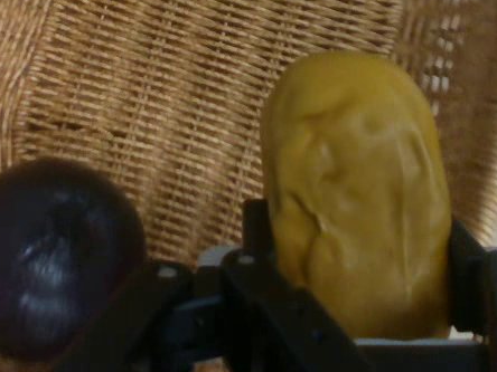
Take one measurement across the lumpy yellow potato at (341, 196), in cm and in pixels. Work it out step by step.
Actual size ≈ 4.1 cm
Edge pixels: (268, 201), (449, 191)
Apparent size = √((449 - 268)² + (201 - 191)²) = 181 px
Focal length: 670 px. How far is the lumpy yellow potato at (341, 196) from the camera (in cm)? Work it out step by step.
Depth = focal length · actual size / apparent size = 670 · 4.1 / 181 = 15.2 cm
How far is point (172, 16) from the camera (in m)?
0.333
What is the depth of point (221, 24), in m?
0.330
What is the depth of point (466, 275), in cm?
14.5
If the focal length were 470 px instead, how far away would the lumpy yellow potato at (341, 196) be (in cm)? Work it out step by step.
Depth = focal length · actual size / apparent size = 470 · 4.1 / 181 = 10.6 cm
